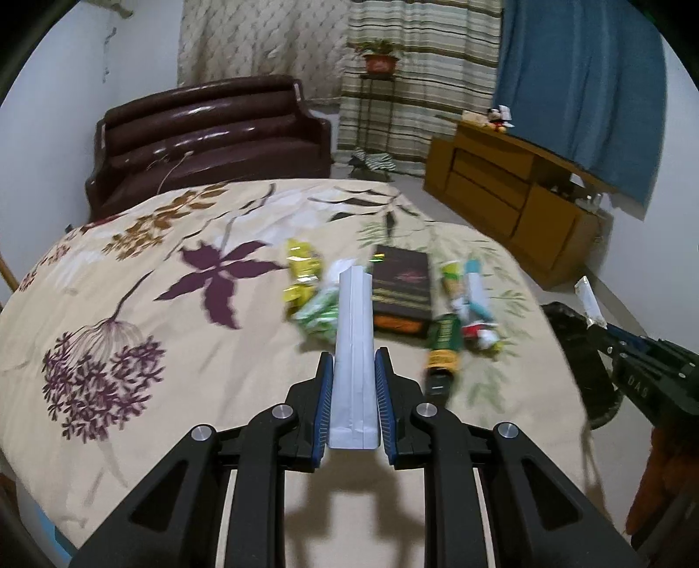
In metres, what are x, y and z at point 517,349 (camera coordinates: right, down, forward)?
(0.136, 0.046, 0.190)

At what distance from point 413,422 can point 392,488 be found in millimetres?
80

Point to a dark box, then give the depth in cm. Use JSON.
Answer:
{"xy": [402, 289], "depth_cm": 20.7}

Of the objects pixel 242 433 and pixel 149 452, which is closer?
pixel 242 433

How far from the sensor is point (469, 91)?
165.9 centimetres

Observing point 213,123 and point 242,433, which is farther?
point 213,123

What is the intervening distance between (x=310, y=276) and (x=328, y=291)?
0.031m

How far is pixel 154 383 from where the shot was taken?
143 mm

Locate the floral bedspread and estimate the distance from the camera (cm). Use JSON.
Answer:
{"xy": [175, 306], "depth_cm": 19.8}

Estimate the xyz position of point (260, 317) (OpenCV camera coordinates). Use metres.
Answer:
(-0.072, 0.019, 0.200)

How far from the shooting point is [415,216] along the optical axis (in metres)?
0.376

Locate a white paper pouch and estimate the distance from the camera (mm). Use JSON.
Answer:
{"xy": [355, 345], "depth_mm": 116}

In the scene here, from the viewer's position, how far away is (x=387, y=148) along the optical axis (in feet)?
7.080

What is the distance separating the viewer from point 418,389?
9.1 centimetres

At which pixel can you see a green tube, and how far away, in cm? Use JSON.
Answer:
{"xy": [444, 345], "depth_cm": 16.9}

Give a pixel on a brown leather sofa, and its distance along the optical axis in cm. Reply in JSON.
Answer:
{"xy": [210, 136], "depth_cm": 163.5}

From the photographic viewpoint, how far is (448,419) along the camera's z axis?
2.78 inches

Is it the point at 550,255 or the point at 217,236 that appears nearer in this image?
the point at 217,236

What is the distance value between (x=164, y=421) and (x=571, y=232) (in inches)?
60.19

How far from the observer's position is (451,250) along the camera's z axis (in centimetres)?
29.3

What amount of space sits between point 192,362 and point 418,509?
17.3 cm

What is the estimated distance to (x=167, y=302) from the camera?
20.0cm
